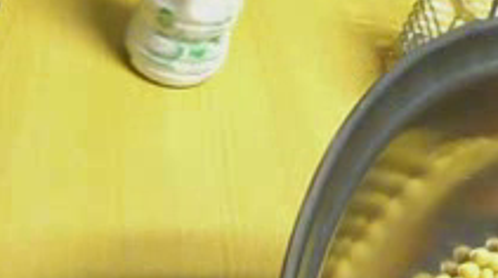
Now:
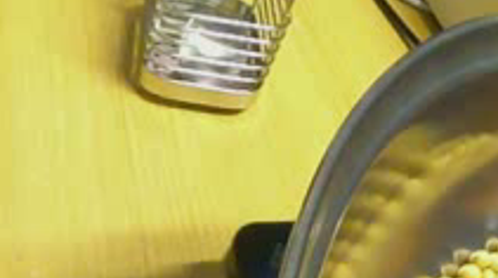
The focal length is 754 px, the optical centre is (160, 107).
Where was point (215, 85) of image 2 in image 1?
hidden
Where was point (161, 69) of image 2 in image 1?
hidden
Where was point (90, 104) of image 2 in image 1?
hidden
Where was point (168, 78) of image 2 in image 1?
hidden
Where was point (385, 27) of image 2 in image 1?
out of view
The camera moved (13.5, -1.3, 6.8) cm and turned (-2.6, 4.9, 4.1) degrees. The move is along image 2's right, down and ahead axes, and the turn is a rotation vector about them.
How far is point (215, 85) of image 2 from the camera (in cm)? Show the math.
Match in image 1: hidden, so can't triangulate
Estimated depth ≈ 42.9 cm
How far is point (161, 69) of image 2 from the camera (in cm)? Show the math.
Match in image 1: hidden, so can't triangulate
Estimated depth ≈ 42.6 cm
